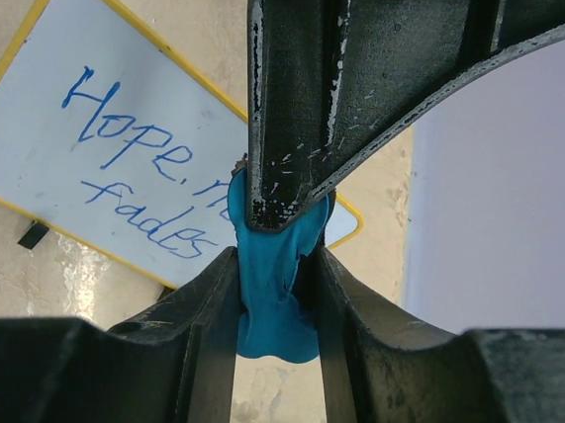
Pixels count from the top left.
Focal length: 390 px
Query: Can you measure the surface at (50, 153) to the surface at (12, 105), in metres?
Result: Looks like 0.043 m.
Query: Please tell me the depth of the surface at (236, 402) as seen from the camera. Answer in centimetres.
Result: Roughly 50.3 cm.
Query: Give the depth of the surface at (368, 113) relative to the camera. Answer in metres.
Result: Somewhere near 0.112 m.
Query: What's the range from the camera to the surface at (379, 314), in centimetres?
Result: Looks like 8.8 cm.
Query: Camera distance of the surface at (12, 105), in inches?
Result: About 10.4 in from the camera.
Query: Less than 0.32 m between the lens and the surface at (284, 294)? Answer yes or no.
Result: yes
